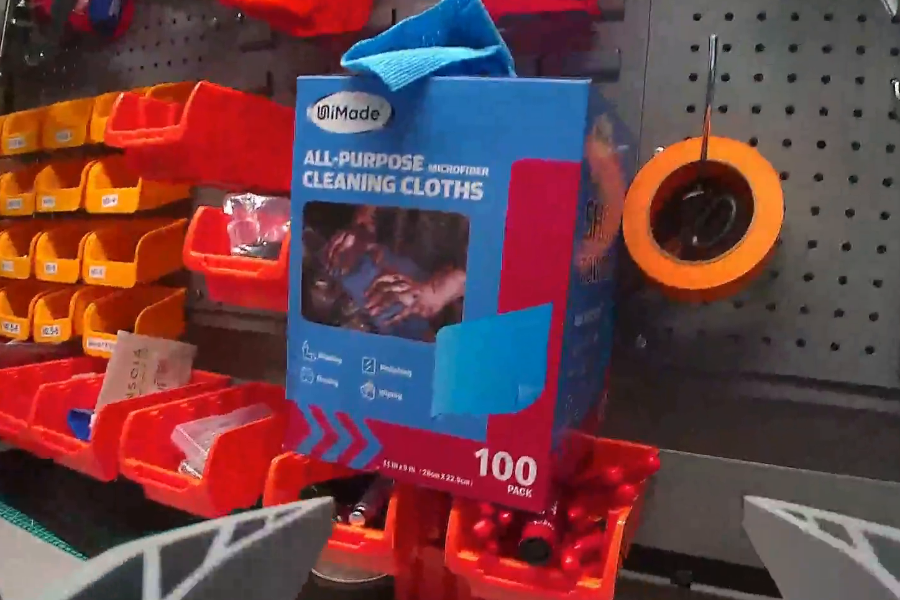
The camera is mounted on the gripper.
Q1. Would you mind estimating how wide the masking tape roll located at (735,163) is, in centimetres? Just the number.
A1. 11.9

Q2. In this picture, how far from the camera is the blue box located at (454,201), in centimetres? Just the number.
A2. 32.8

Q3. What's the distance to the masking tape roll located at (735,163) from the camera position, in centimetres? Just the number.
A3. 42.5

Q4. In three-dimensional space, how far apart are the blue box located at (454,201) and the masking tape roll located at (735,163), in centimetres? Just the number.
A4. 21.7

